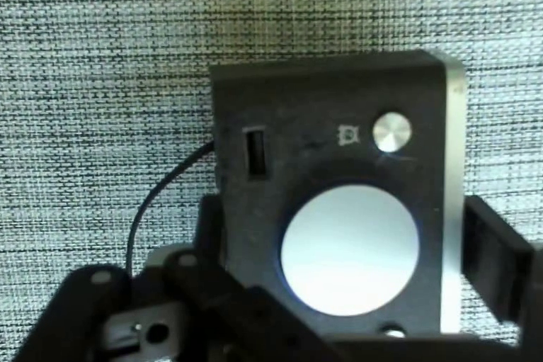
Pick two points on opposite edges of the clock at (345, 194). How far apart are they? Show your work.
True span: about 6.9 cm
Opposite edges: (220, 198), (463, 192)
Span in the image = sqrt((463 - 220)^2 + (198 - 192)^2) = 243 px
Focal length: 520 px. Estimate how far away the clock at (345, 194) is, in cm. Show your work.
Distance = focal length * true span / span in the image = 520 * 6.9 / 243 = 14.8 cm
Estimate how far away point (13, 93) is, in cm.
20.4
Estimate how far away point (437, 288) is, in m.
0.15
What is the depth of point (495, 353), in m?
0.09
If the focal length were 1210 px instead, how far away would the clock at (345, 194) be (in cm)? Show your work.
Distance = focal length * true span / span in the image = 1210 * 6.9 / 243 = 34.4 cm
